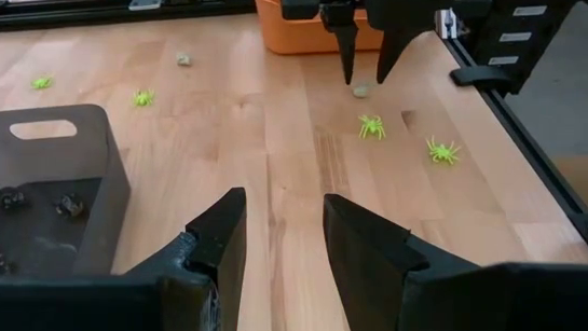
Relative position in the image: is the orange tray at (283, 35) right or left of the dark grey tray at (28, 193)? right
Moving 50cm along the pointing direction, do the gripper's fingertips overshoot the orange tray at (283, 35)? (yes/no) yes
Taking the dark grey tray at (28, 193) as the starting point, is the orange tray at (283, 35) up or down in the frame? up
